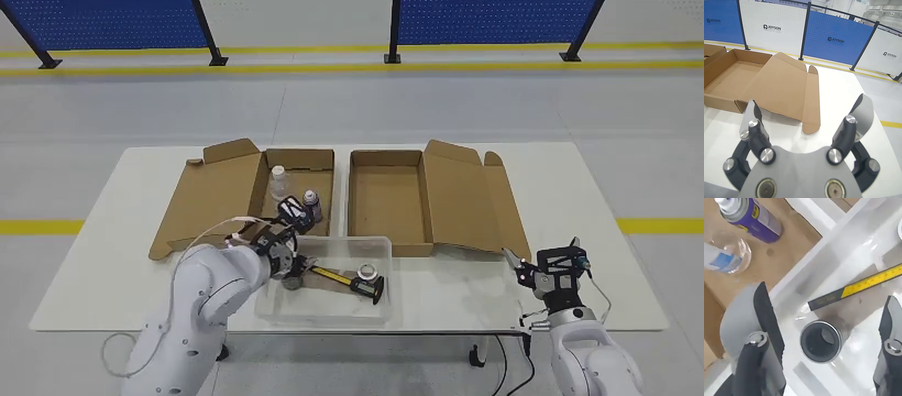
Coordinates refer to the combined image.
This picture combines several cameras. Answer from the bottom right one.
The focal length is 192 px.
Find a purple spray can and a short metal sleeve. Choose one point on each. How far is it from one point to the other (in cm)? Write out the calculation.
Purple spray can: at (749, 216), depth ~ 23.5 cm
Short metal sleeve: at (821, 342), depth ~ 24.4 cm
Gap in the image plane ~ 18.3 cm
Depth gap = 24.4 - 23.5 = 0.9 cm
Total distance = sqrt(gap in the image plane**2 + depth gap**2) = sqrt(18.3**2 + 0.9**2) = 18.3 cm
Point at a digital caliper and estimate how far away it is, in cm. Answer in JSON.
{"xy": [892, 272], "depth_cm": 26.6}
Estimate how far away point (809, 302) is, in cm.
29.5
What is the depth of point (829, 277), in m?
0.295
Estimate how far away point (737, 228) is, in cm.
33.4
